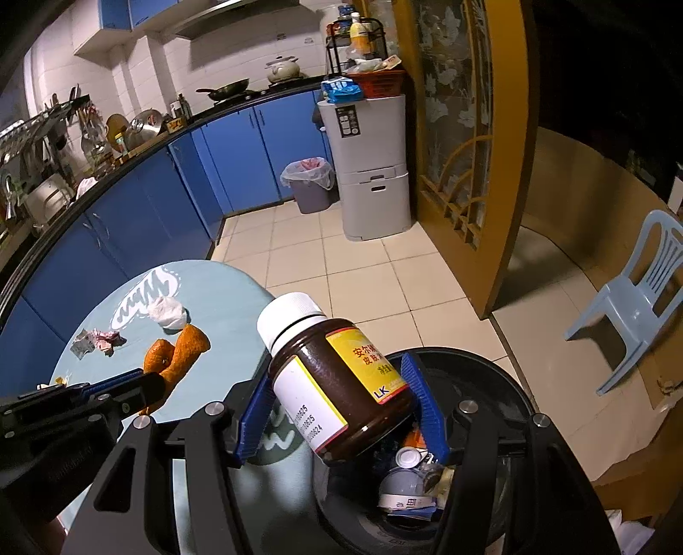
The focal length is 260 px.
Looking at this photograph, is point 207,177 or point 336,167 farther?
point 207,177

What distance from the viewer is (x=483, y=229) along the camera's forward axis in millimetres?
725

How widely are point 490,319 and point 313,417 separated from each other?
974 millimetres

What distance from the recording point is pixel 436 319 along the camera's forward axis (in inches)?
36.31

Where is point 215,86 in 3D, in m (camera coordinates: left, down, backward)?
(0.963, -1.560, -1.393)

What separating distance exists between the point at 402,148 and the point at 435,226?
1.260 feet

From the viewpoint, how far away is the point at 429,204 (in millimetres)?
1119

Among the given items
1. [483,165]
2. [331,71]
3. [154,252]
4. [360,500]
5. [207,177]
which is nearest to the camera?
[360,500]

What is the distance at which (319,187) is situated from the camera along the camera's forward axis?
1.47 metres

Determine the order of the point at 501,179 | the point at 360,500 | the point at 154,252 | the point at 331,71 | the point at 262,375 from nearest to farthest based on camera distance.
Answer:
the point at 262,375, the point at 360,500, the point at 501,179, the point at 154,252, the point at 331,71

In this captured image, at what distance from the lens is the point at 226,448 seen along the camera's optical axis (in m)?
0.06

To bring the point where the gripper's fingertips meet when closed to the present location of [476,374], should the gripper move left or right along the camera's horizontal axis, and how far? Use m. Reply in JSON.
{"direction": "right", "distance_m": 0.135}

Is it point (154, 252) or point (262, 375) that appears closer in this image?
point (262, 375)

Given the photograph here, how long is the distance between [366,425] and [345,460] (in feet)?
0.05

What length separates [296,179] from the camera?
1414 millimetres

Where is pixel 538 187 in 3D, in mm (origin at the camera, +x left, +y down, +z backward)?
(-1058, -545, -1034)

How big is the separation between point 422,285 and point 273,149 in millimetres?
1223

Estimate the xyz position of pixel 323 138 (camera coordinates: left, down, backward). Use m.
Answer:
(0.111, -0.940, -1.450)

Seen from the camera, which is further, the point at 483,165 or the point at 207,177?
the point at 207,177

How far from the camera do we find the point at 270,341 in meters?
0.10

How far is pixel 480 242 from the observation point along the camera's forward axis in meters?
0.77

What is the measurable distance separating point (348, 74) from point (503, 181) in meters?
0.72

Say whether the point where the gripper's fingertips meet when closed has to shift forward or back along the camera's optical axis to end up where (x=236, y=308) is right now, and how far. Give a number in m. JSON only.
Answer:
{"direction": "forward", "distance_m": 0.166}

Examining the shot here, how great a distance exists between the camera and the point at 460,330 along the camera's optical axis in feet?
2.85

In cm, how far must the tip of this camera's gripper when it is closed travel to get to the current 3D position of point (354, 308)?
89.9

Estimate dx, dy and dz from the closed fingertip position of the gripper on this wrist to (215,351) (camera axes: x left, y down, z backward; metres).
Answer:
(0.136, 0.030, -0.127)

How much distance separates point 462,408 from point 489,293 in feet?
2.77
